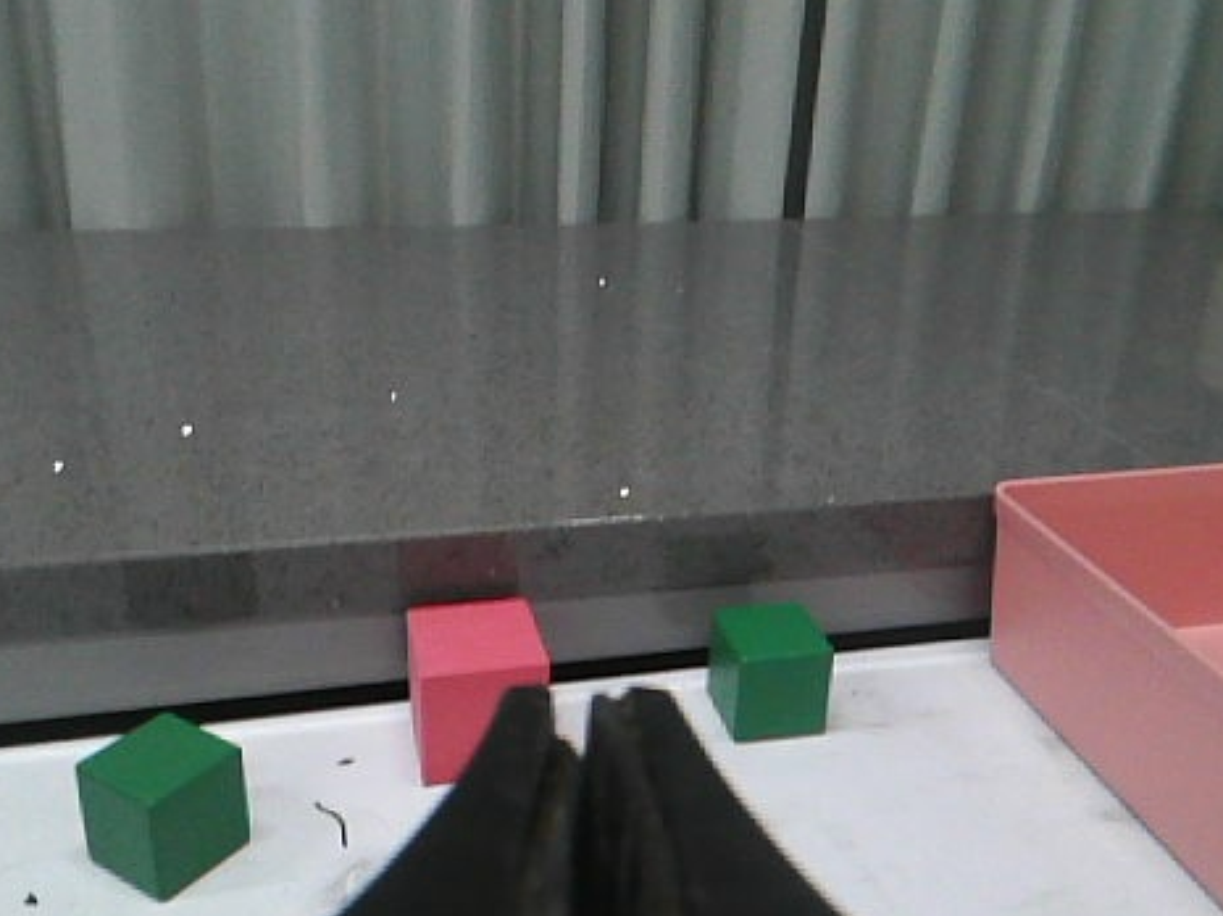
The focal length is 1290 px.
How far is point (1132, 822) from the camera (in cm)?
60.3
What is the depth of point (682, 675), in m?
0.701
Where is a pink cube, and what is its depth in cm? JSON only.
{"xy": [474, 651], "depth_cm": 60.6}
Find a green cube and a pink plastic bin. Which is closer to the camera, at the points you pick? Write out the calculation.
Green cube: at (164, 806), depth ≈ 52.4 cm
Pink plastic bin: at (1221, 630), depth ≈ 75.8 cm
Compare the depths: 52.4 < 75.8
Answer: green cube
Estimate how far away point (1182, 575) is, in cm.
72.7
